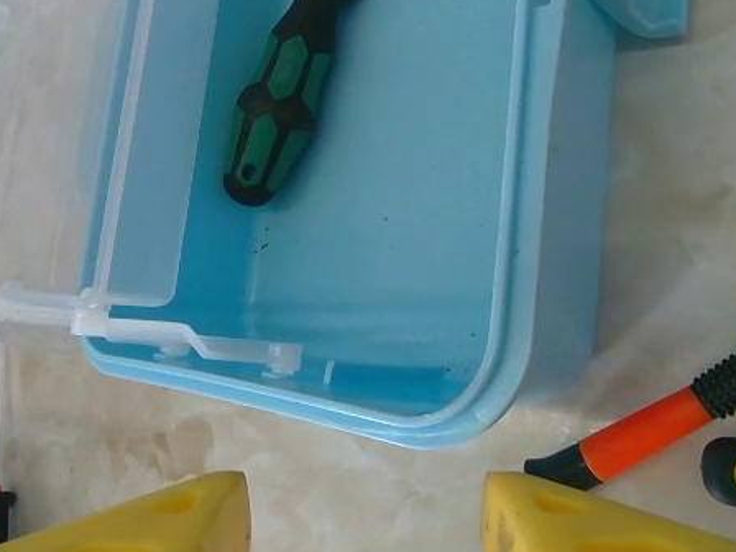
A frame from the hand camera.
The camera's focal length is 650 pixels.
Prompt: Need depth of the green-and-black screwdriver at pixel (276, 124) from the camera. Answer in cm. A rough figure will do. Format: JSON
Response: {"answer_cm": 23}

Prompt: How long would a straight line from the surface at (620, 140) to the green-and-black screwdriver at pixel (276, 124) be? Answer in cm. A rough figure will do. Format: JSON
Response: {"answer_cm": 12}

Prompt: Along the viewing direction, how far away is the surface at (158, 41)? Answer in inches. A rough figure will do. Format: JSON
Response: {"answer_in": 7}

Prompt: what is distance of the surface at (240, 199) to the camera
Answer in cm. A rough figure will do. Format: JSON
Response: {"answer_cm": 25}

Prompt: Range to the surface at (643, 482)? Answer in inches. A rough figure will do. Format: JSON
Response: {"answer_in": 7}

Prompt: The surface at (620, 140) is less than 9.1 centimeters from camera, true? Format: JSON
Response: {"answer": false}

